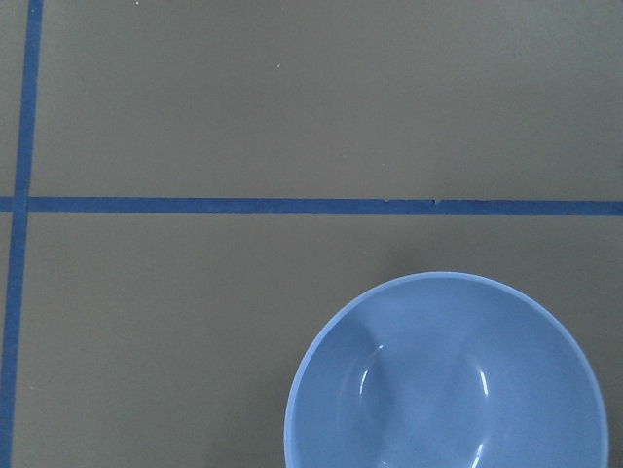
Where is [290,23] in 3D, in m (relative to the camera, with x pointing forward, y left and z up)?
(0.305, 0.014, 0.143)

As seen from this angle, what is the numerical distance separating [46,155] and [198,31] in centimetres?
12.9

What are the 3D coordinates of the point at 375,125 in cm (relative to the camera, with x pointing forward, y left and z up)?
(29.9, -4.2, 7.3)

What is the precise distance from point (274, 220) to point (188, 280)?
0.07 metres

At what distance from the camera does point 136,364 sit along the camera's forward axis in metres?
0.28

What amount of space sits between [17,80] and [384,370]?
0.30m

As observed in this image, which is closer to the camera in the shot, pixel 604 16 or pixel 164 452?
pixel 164 452

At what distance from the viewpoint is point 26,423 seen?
0.913 feet

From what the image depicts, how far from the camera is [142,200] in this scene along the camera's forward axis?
0.958 feet

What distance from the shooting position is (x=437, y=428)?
0.876 ft

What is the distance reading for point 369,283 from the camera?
28.9 cm

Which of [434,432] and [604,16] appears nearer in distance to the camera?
[434,432]

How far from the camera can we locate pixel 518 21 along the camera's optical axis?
1.012ft

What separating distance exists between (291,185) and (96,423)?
192 mm

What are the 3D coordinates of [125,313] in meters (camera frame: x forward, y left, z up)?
(0.285, 0.118, -0.049)

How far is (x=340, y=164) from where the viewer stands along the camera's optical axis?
0.30m

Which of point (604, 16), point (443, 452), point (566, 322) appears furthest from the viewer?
point (604, 16)

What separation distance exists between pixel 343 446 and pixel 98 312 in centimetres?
17.1

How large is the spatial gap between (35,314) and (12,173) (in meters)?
0.09

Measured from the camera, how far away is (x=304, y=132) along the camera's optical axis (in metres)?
0.30

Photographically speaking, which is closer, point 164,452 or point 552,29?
point 164,452

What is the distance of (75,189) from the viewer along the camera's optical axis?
292 millimetres

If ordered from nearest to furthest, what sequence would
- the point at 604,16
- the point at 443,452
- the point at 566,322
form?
the point at 443,452 → the point at 566,322 → the point at 604,16
